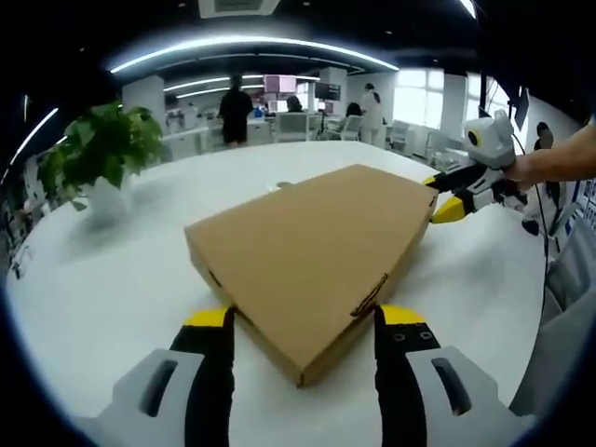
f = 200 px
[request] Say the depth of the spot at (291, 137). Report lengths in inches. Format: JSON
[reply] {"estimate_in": 98}
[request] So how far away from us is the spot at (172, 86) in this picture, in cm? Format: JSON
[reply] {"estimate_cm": 369}
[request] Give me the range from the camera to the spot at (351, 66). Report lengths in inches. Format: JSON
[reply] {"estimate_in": 180}
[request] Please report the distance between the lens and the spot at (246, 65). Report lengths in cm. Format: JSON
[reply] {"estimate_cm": 420}
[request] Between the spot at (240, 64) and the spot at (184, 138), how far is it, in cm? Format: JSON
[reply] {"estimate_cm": 367}
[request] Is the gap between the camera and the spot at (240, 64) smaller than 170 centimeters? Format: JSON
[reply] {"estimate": false}
